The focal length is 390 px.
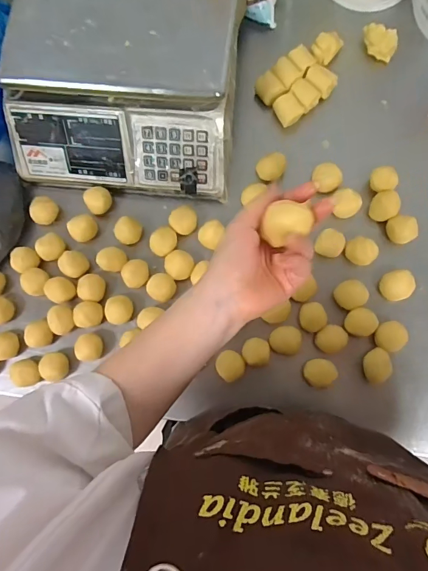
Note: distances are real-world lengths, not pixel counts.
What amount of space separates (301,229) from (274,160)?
300mm

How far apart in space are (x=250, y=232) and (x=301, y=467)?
0.194m

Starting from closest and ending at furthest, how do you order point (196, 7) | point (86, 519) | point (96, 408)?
point (86, 519), point (96, 408), point (196, 7)

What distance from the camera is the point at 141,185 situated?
0.619m

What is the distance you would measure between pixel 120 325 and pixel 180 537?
1.369ft

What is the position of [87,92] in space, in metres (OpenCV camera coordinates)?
(-0.177, -0.269, 0.564)

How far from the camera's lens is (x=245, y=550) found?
204mm

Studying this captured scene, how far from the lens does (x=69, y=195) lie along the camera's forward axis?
2.201 feet

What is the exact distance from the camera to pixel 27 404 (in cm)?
32.1

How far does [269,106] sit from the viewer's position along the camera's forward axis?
643mm

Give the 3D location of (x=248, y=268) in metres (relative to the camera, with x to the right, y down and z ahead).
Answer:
(0.031, -0.014, 0.344)

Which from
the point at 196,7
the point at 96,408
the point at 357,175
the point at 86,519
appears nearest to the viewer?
the point at 86,519

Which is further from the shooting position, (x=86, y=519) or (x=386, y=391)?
(x=386, y=391)

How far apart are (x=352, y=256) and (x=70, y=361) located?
0.451m

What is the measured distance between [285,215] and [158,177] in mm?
319

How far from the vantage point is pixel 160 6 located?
0.559 metres

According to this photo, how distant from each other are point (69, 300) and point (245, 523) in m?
0.463

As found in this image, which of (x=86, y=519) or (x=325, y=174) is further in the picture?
(x=325, y=174)

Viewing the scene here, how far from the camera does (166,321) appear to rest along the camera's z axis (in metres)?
0.342

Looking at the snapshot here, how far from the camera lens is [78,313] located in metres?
0.589

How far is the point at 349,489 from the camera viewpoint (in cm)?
24.5

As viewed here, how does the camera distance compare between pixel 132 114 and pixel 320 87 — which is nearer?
pixel 132 114

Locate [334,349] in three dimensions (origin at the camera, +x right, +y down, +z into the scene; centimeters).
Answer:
(17.4, 9.4, 56.3)
